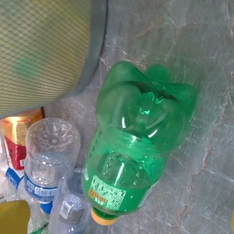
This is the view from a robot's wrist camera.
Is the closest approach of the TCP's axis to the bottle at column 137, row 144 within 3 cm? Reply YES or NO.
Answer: YES
